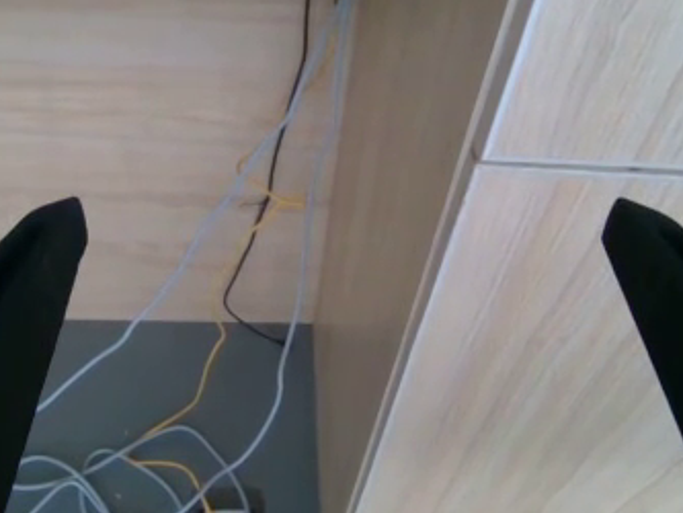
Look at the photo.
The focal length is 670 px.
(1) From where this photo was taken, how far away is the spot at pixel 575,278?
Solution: Roughly 440 millimetres
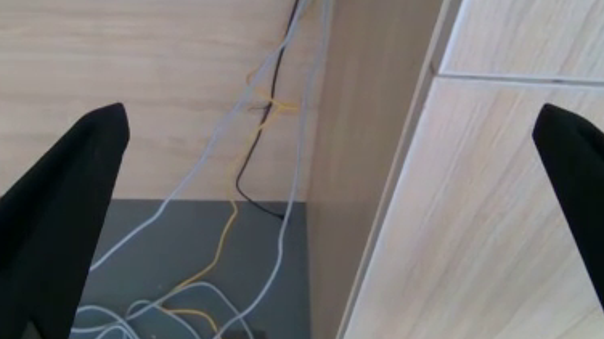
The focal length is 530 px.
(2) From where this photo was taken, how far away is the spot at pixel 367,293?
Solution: Roughly 612 millimetres
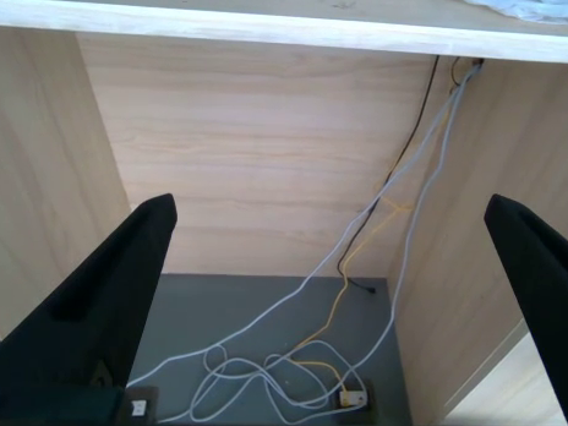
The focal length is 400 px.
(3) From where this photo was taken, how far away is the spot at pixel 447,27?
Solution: Roughly 225 millimetres
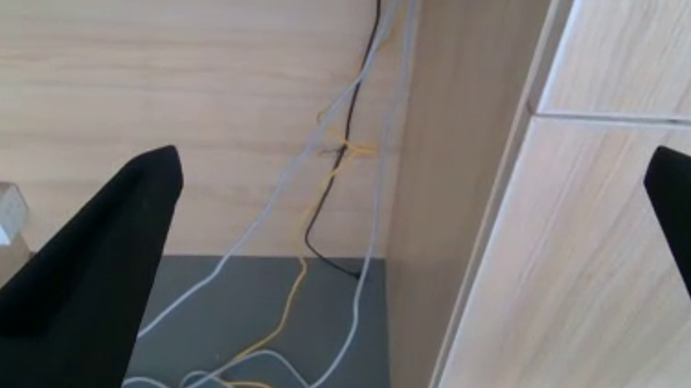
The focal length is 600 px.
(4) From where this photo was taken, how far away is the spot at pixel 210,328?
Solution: Roughly 1269 millimetres
